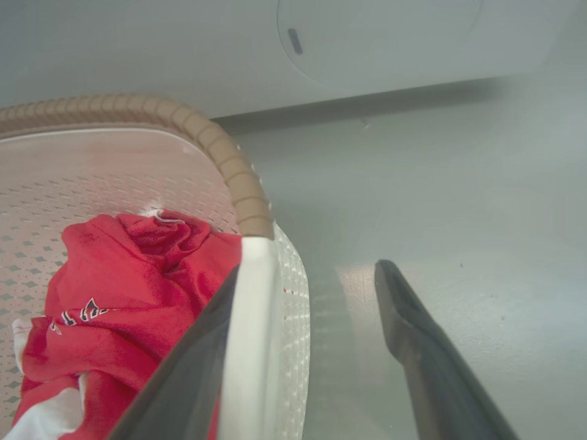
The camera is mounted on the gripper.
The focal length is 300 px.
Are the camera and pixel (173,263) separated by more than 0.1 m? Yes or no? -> Yes.
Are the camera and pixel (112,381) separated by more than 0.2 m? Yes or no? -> No.
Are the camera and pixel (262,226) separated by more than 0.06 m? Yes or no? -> Yes.
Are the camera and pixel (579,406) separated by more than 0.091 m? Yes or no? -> Yes.
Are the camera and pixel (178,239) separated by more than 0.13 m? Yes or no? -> Yes.
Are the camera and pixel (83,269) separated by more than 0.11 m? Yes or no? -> Yes.
